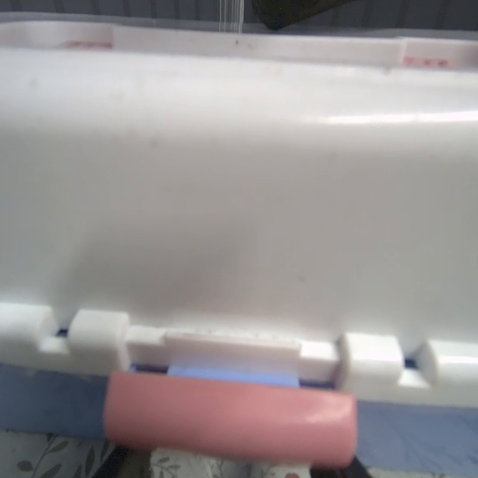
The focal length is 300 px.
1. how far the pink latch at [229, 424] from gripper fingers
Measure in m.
About 0.044 meters from the pink latch at [229, 424].
